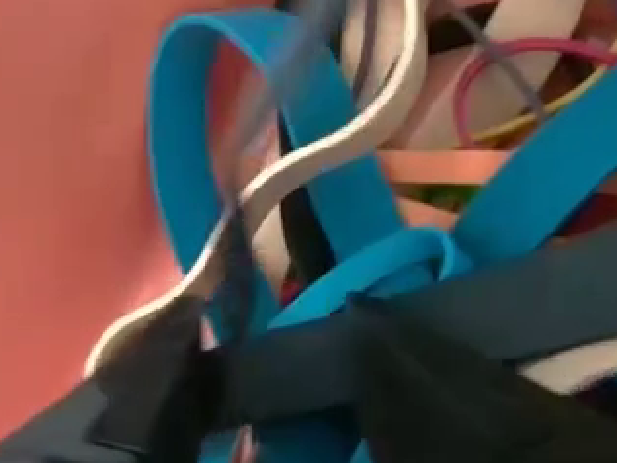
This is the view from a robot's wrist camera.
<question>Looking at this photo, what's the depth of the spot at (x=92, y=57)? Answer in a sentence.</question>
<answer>That's 0.122 m.</answer>
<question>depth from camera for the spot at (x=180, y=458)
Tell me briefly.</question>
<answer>0.077 m from the camera.</answer>
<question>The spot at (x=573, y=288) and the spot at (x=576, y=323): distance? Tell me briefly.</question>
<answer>Just about 0.004 m.</answer>
